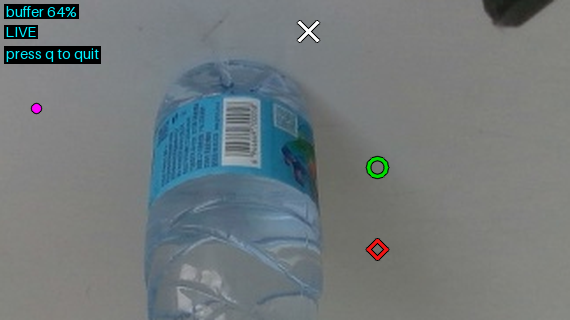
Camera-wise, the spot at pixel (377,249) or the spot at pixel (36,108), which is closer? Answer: The spot at pixel (36,108)
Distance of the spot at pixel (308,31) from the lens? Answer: Around 31.2 centimetres
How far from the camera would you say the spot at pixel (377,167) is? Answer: Around 37.9 centimetres
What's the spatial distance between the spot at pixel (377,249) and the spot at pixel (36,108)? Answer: Around 19.5 centimetres
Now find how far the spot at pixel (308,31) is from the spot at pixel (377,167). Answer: Around 9.3 centimetres
